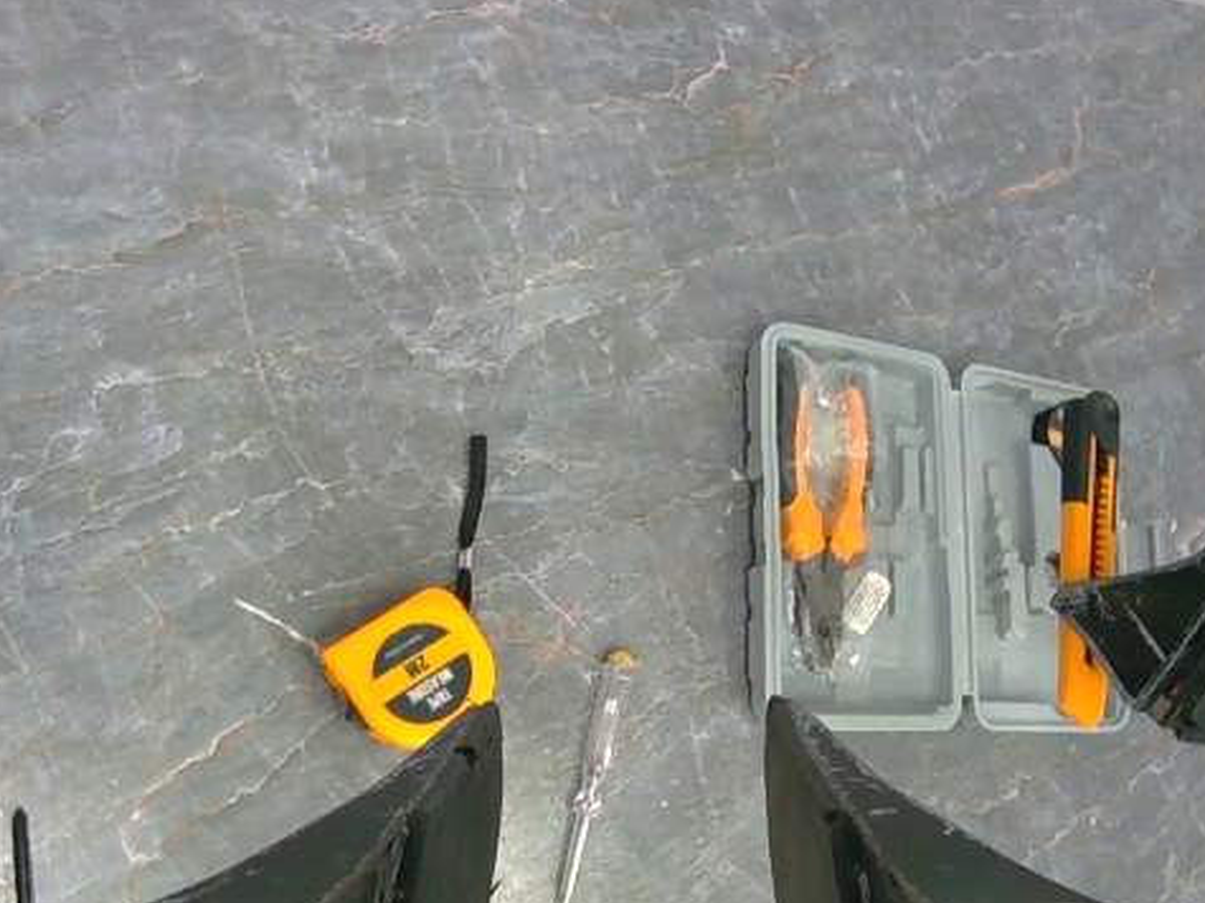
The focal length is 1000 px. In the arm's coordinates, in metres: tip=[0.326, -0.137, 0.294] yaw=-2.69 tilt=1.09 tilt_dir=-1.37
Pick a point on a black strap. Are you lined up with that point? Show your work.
Black strap: at (480, 442)
Going straight down, the gripper lands at: (336, 751)
Gap right in the image ≈ 0.054 m
Gap up in the image ≈ 0.135 m
Image right, in the arm's axes = (cos(yaw), sin(yaw)) = (cos(-2.69), sin(-2.69)) = (-0.900, -0.436)
Image up, in the arm's axes = (-sin(yaw), cos(yaw)) = (0.436, -0.900)
Move = gap right × image right + gap up × image up = 0.054 × (-0.900, -0.436) + 0.135 × (0.436, -0.900) = (0.010, -0.145) m
New position = tip + move = (0.326, -0.137) + (0.010, -0.145) = (0.336, -0.282) m
Length of the move = √(0.010² + (-0.145)²) = 0.145 m
Lined up (within 0.02 m)? 0.145 ≥ 0.02, so no
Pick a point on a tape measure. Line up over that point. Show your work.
Tape measure: at (417, 663)
Going straight down, the gripper lands at: (336, 751)
Gap right in the image ≈ 0.027 m
Gap up in the image ≈ 0.035 m
Image right, in the arm's axes = (cos(yaw), sin(yaw)) = (cos(-2.69), sin(-2.69)) = (-0.900, -0.436)
Image up, in the arm's axes = (-sin(yaw), cos(yaw)) = (0.436, -0.900)
Move = gap right × image right + gap up × image up = 0.027 × (-0.900, -0.436) + 0.035 × (0.436, -0.900) = (-0.009, -0.043) m
New position = tip + move = (0.326, -0.137) + (-0.009, -0.043) = (0.317, -0.180) m
Length of the move = √((-0.009)² + (-0.043)²) = 0.044 m
Lined up already (within 0.02 m)? 0.044 ≥ 0.02, so no
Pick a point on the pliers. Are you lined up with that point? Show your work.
Pliers: at (823, 544)
Going straight down, the gripper lands at: (336, 751)
Gap right in the image ≈ 0.223 m
Gap up in the image ≈ 0.101 m
Image right, in the arm's axes = (cos(yaw), sin(yaw)) = (cos(-2.69), sin(-2.69)) = (-0.900, -0.436)
Image up, in the arm's axes = (-sin(yaw), cos(yaw)) = (0.436, -0.900)
Move = gap right × image right + gap up × image up = 0.223 × (-0.900, -0.436) + 0.101 × (0.436, -0.900) = (-0.157, -0.188) m
New position = tip + move = (0.326, -0.137) + (-0.157, -0.188) = (0.169, -0.325) m
Length of the move = √((-0.157)² + (-0.188)²) = 0.245 m
Lined up (within 0.02 m)? 0.245 ≥ 0.02, so no
